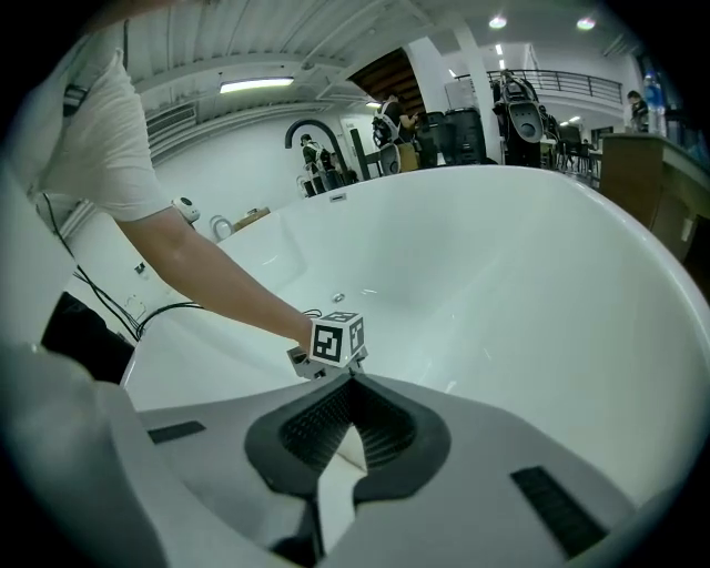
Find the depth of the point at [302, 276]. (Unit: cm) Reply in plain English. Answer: In camera coordinates, the point at [302, 276] has a depth of 113.7 centimeters.
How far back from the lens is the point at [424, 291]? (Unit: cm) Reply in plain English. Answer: Relative to the camera, the point at [424, 291] sits at a depth of 59.0 centimeters.
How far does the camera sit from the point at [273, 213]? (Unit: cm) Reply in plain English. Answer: The distance between the lens and the point at [273, 213] is 110.8 centimeters.
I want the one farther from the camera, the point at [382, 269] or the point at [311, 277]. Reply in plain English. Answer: Of the pair the point at [382, 269] and the point at [311, 277], the one farther out is the point at [311, 277].
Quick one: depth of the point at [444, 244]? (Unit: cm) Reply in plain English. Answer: The distance between the lens and the point at [444, 244] is 46.8 centimeters.
